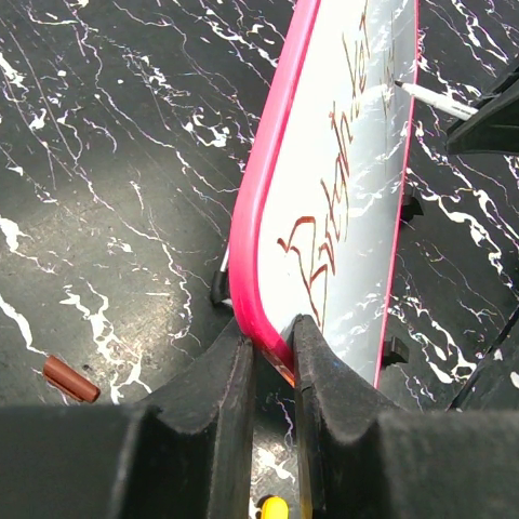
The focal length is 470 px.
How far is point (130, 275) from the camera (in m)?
0.363
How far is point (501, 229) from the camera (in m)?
0.498
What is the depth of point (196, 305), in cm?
37.1
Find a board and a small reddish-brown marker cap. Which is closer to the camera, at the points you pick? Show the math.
Board: pixel (313, 240), depth ≈ 15.5 cm
Small reddish-brown marker cap: pixel (61, 375), depth ≈ 31.3 cm
Comparison: 15.5 < 31.3
Closer to the camera: board
